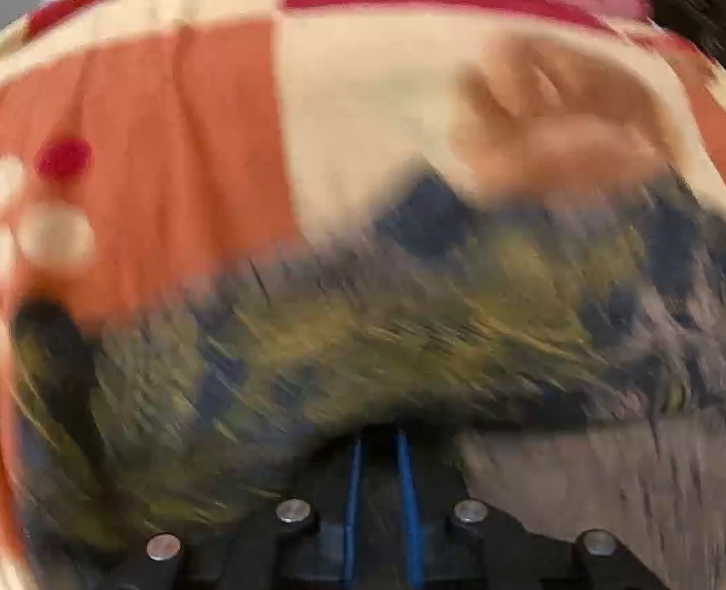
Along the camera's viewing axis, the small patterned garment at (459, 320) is 5.5in out.
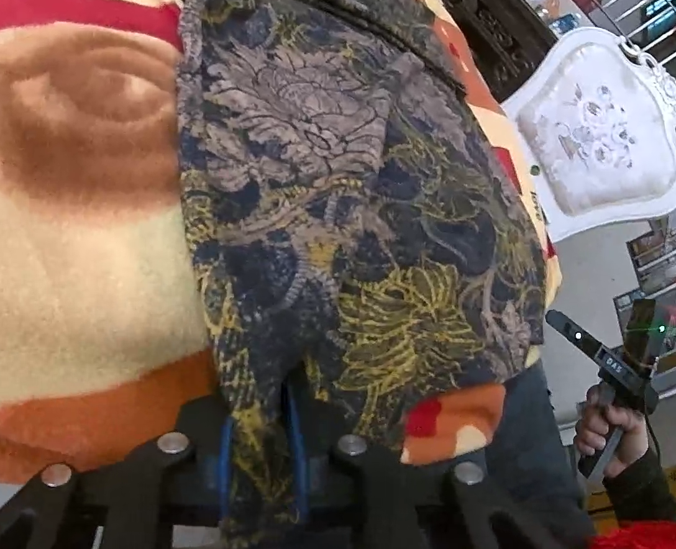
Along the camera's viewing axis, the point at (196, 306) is 4.4in out.
